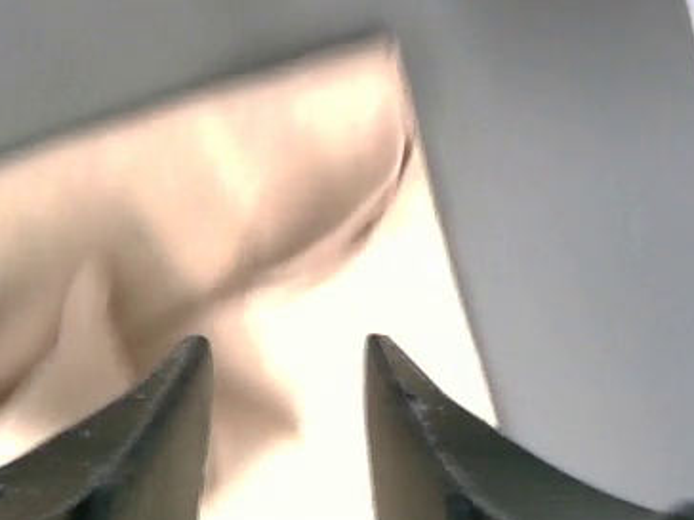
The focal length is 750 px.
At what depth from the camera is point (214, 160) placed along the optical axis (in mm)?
199

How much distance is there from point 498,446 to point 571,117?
0.12 meters

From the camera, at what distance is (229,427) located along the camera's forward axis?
0.24 meters

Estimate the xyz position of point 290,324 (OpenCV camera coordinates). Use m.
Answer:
(-0.017, 0.019, 0.224)

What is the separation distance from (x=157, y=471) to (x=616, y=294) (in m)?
0.17

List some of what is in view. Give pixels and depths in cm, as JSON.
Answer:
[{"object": "cloth", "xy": [75, 280], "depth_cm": 21.7}]

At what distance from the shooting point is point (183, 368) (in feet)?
0.39

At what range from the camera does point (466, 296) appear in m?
0.22

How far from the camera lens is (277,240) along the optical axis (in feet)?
0.69

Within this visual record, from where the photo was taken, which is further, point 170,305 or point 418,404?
point 170,305

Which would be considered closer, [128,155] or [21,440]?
[128,155]

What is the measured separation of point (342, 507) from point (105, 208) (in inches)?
5.28

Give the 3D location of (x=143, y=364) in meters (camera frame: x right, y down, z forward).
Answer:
(-0.063, 0.033, 0.230)

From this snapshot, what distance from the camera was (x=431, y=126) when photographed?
196 mm

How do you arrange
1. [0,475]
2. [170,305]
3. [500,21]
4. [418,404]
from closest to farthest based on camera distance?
[0,475], [418,404], [500,21], [170,305]

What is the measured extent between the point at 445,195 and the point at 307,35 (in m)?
0.06

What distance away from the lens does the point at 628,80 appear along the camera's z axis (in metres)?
0.19

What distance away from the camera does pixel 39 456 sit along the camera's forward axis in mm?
85
